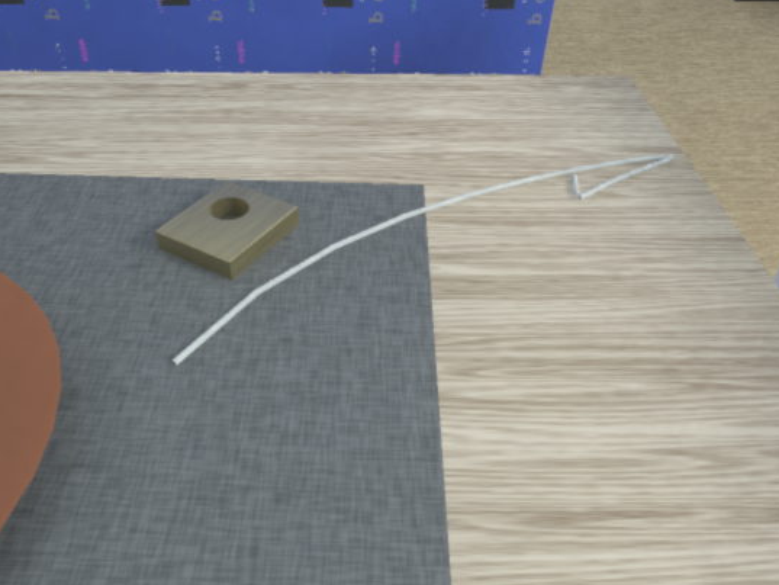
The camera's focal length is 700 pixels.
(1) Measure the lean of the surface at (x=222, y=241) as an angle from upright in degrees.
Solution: 90
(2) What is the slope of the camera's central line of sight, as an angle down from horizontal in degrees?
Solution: 40
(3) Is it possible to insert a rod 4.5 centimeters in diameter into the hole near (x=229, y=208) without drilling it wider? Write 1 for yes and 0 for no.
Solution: 0
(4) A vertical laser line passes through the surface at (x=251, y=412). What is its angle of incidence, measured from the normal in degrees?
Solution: 0
